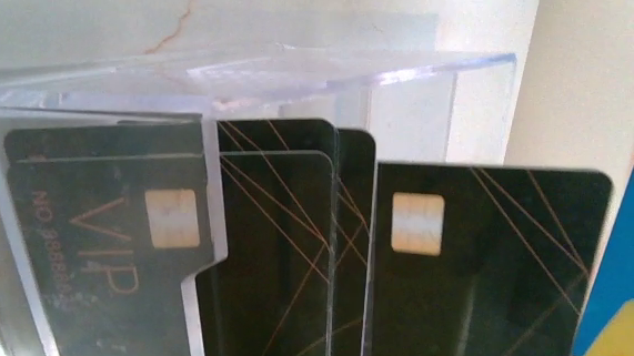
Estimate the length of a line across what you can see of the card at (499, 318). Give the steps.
Actual size ≈ 3.6 cm
Edges: (372, 288), (572, 336)
Size in pixels = sqrt((572 - 372)^2 + (336 - 288)^2) = 206 px
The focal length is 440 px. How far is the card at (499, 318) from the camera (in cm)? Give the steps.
Distance from the camera = focal length * actual size / size in pixels = 440 * 3.6 / 206 = 7.7 cm
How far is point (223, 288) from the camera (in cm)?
8.2
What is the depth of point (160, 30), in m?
0.101
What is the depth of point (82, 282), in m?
0.079
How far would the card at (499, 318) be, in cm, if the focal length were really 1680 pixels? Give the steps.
Distance from the camera = focal length * actual size / size in pixels = 1680 * 3.6 / 206 = 29.4 cm
